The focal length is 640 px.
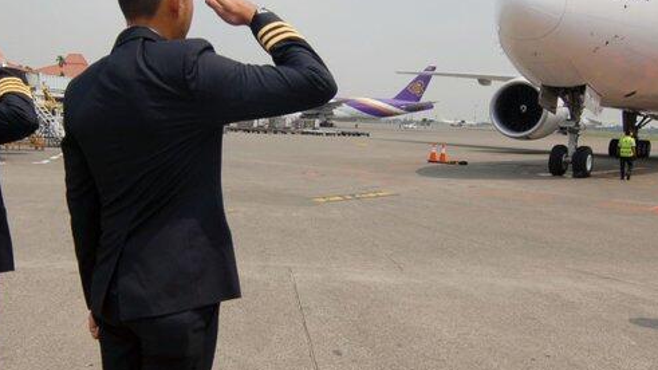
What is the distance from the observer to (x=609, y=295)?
612cm

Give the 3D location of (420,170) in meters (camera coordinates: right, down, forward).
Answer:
(2.45, -0.43, 18.46)

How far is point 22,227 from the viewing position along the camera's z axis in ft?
26.3

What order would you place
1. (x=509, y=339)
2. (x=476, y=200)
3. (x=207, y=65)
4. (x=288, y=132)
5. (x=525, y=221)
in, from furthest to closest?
1. (x=288, y=132)
2. (x=476, y=200)
3. (x=525, y=221)
4. (x=509, y=339)
5. (x=207, y=65)

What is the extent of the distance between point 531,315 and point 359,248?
2618 mm

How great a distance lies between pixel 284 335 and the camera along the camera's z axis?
4535 mm

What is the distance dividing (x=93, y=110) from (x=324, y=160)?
790 inches

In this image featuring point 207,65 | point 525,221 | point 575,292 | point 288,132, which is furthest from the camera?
point 288,132

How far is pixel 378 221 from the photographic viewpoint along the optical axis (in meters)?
9.55

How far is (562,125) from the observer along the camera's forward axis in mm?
20376

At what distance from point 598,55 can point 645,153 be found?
47.6 ft

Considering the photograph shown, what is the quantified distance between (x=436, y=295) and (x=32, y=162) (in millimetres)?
15838

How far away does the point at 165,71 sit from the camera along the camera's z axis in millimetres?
1664

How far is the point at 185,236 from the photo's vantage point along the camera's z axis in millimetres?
1793

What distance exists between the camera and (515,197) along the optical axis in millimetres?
12843

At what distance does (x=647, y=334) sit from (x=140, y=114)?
4.57 metres

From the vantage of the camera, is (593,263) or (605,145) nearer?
(593,263)

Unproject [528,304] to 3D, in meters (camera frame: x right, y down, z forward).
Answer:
(1.60, 0.97, 5.63)

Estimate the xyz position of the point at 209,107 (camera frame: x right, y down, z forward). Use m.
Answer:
(-0.33, -0.21, 1.72)

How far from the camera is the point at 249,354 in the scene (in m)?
4.16

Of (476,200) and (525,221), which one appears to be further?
(476,200)

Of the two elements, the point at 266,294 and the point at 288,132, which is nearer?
the point at 266,294

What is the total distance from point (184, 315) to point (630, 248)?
779 centimetres
